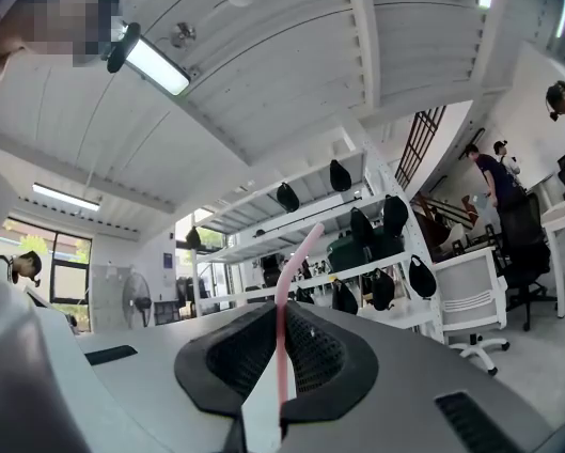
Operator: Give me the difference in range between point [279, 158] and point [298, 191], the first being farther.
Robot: Around 0.53 m.
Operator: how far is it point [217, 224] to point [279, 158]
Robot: Around 1.20 m.
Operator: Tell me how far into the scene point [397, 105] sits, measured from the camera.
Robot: Around 1.55 m.
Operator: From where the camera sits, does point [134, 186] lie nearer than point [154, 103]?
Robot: No.
